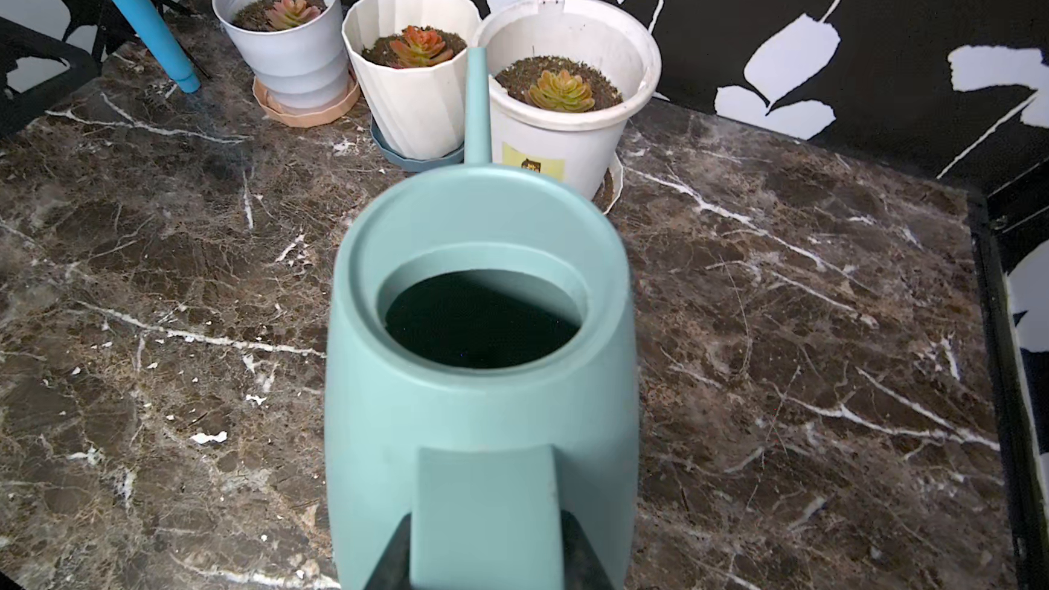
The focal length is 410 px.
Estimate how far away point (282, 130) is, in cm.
51.5
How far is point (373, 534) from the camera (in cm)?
9.1
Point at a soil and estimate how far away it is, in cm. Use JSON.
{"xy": [517, 76], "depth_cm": 41.8}
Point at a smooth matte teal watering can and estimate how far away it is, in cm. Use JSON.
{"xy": [465, 258], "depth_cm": 10.8}
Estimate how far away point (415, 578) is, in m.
0.07
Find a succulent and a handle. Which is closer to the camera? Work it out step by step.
Succulent: pixel (562, 92), depth ≈ 37.7 cm
Handle: pixel (485, 509), depth ≈ 7.2 cm
Compare the depths: 7.2 < 37.7
Closer: handle
